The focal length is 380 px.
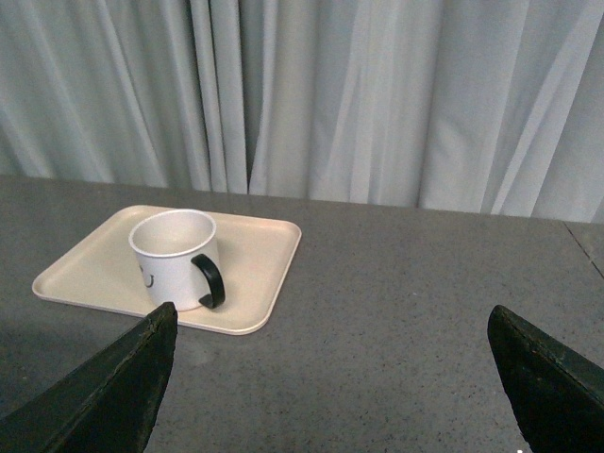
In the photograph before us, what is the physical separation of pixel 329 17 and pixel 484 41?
0.645 feet

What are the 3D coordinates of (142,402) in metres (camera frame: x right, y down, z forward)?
(-0.035, 0.038, 0.081)

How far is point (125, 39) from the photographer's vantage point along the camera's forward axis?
1.884 ft

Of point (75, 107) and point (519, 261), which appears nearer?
point (519, 261)

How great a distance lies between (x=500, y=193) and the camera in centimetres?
57.6

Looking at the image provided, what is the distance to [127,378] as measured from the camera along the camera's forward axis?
2.94 inches

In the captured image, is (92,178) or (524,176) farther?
(92,178)

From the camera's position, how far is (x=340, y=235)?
568 millimetres

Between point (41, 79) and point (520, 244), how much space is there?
0.827m

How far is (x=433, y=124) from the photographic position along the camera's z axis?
1.794 ft

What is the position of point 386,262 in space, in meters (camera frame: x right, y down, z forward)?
(0.114, 0.043, 0.508)

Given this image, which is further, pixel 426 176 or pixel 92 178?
pixel 92 178

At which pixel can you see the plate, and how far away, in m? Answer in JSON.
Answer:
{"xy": [256, 254], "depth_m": 0.527}

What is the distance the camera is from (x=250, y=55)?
559 millimetres

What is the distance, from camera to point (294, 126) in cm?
61.1

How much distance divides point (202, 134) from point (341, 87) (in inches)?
10.07

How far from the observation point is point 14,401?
34.1 centimetres

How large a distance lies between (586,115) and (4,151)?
101.8 centimetres
